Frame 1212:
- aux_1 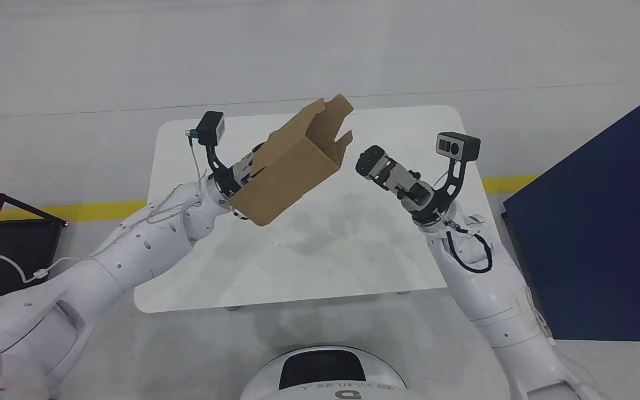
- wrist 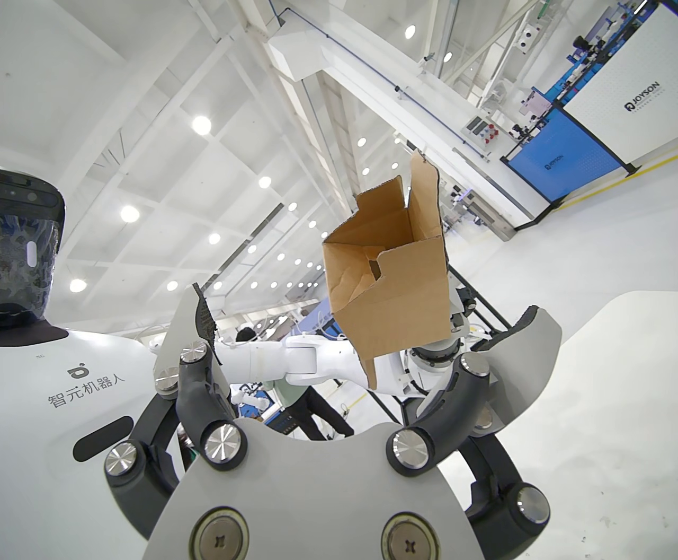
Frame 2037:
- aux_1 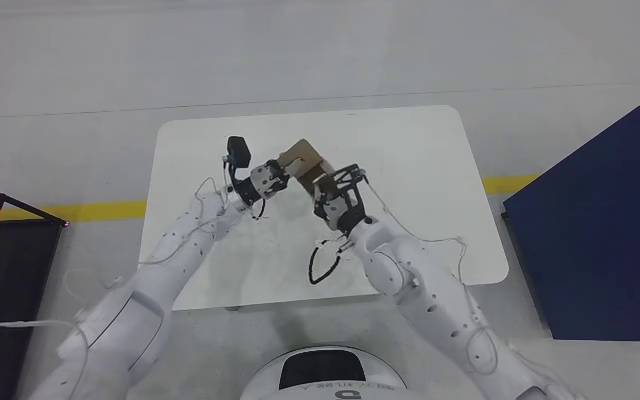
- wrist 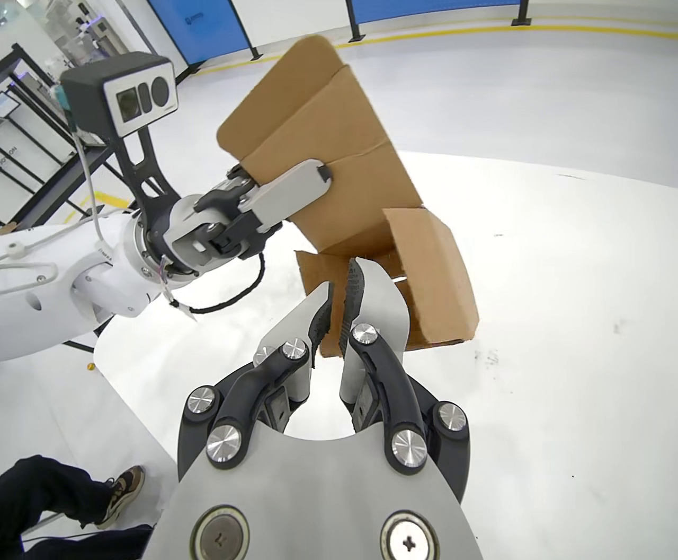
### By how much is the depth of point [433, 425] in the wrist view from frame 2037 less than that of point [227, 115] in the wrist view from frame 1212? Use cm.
340 centimeters

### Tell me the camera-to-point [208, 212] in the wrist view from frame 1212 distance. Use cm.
Approx. 429 centimeters

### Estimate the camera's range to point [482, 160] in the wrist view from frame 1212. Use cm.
Approx. 328 centimeters

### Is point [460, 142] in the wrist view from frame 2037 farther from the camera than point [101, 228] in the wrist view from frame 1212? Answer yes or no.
No

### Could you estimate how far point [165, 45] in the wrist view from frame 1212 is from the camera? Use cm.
Approx. 228 centimeters

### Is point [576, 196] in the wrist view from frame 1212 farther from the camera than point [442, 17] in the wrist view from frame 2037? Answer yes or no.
Yes

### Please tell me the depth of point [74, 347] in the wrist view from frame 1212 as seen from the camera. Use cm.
Approx. 34 centimeters

